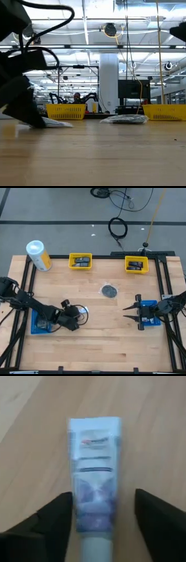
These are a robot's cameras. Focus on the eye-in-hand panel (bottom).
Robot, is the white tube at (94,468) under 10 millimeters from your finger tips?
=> Nope.
